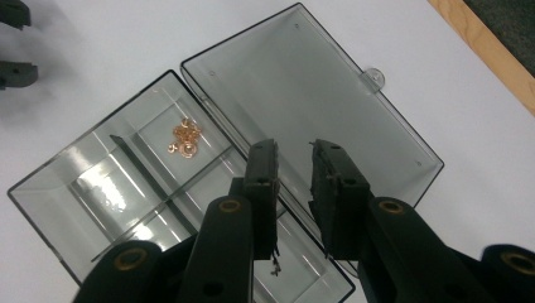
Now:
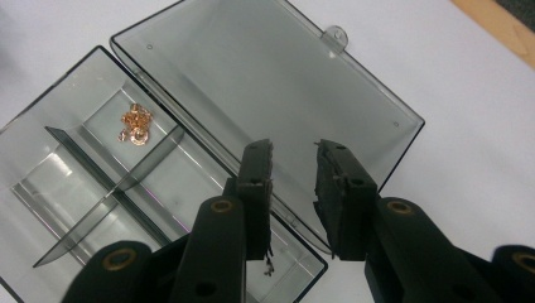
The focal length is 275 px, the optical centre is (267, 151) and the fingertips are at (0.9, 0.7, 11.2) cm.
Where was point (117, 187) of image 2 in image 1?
[169, 197]
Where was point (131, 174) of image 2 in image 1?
[183, 186]
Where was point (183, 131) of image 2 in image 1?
[230, 151]
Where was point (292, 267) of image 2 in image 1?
[314, 281]
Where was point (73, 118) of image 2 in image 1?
[130, 127]
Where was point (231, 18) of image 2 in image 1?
[281, 50]
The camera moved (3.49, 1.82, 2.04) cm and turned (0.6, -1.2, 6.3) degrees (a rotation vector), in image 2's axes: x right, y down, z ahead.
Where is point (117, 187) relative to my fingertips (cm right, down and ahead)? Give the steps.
Same point in image 1: (169, 197)
Lens distortion: small
Corrected for the turn = (169, 197) rotated by (-0.6, 1.2, -6.3) degrees = (181, 210)
Shift in x = 181 - 117 = 64 px
Pixels from centre = 181 - 267 = -86 px
Depth = (focal length * move right - pixels from centre * move ahead) / shift = (275 * 3.49 - (-86) * 2.04) / 64 = (959.75 - (-175.44)) / 64 = 1135.19 / 64 = 17.7 cm
Right of the camera = (x - centre x) * depth / focal length = (117 - 267) * 17.7 / 275 = -9.7 cm
Down from the camera = (y - centre y) * depth / focal length = (187 - 151) * 17.7 / 275 = 2.3 cm
Offset = (right, down, depth) - fingertips = (-9.7, 2.3, 17.7) - (0.9, 0.7, 11.2) = (-10.6, 1.6, 6.5) cm
Between the fingers? no
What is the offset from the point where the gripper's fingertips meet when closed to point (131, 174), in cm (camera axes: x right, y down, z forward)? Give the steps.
Same point in image 1: (183, 186)
Lens distortion: small
Corrected for the turn = (183, 186) rotated by (-0.6, 1.2, -6.3) degrees = (194, 197)
Shift in x = 194 - 131 = 63 px
Pixels from centre = 194 - 267 = -73 px
Depth = (focal length * move right - pixels from centre * move ahead) / shift = (275 * 3.49 - (-73) * 2.04) / 63 = (959.75 - (-148.92)) / 63 = 1108.67 / 63 = 17.6 cm
Right of the camera = (x - centre x) * depth / focal length = (131 - 267) * 17.6 / 275 = -8.7 cm
Down from the camera = (y - centre y) * depth / focal length = (174 - 151) * 17.6 / 275 = 1.5 cm
Offset = (right, down, depth) - fingertips = (-8.7, 1.5, 17.6) - (0.9, 0.7, 11.2) = (-9.6, 0.8, 6.4) cm
Between the fingers? no
